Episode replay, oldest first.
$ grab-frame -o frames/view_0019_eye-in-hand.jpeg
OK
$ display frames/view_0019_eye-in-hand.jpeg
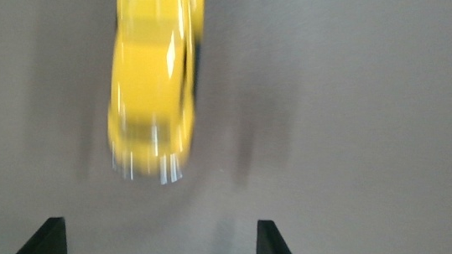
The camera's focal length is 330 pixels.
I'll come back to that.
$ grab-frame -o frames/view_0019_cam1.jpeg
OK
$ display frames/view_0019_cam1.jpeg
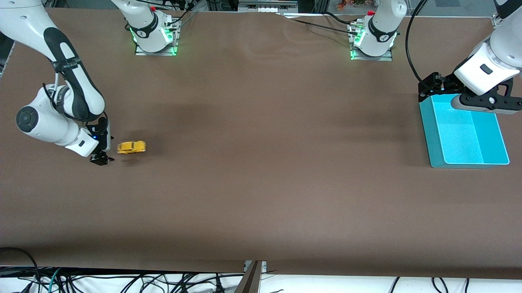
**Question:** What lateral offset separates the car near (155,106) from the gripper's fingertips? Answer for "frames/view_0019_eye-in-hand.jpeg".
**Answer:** Left: 0.1 in.

